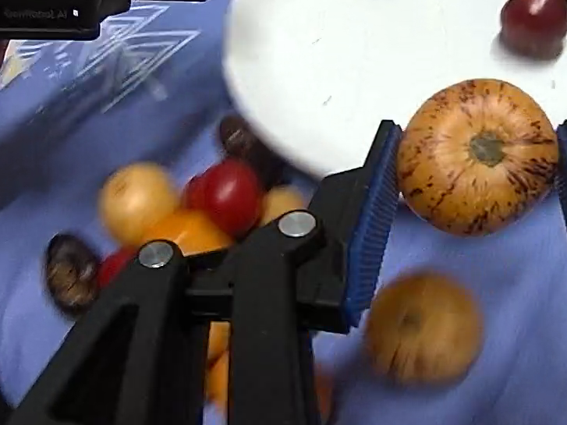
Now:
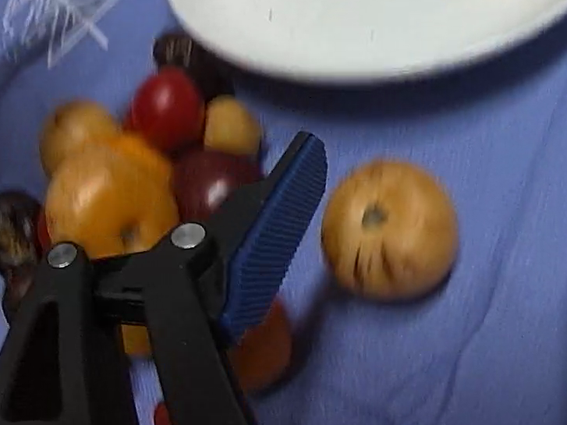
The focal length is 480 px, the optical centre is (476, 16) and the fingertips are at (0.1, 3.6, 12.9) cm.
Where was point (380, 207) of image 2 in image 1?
[417, 317]
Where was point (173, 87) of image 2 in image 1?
[236, 179]
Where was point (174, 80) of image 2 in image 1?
[237, 171]
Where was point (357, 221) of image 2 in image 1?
[397, 325]
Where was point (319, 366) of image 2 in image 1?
out of view
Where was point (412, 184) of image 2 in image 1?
[446, 297]
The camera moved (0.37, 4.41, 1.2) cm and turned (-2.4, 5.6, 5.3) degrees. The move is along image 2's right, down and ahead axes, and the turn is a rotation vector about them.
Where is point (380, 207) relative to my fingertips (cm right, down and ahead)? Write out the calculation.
Same point in image 1: (417, 317)
Lens distortion: too large to triangulate
Depth ≈ 13.6 cm
Right of the camera ≈ -2.9 cm
Down from the camera ≈ 5.8 cm
From the fingertips = (right, down, depth) - fingertips = (-2.9, 5.8, 13.6) - (0.1, 3.6, 12.9) = (-3.0, 2.2, 0.7) cm
Would the fingertips close on that exact spot? no
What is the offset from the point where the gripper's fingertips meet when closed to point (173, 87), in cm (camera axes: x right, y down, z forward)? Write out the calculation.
Same point in image 1: (236, 179)
Lens distortion: too large to triangulate
Depth ≈ 14.9 cm
Right of the camera ≈ -11.1 cm
Down from the camera ≈ 2.6 cm
From the fingertips = (right, down, depth) - fingertips = (-11.1, 2.6, 14.9) - (0.1, 3.6, 12.9) = (-11.2, -1.0, 2.0) cm
Would the fingertips close on that exact spot? no
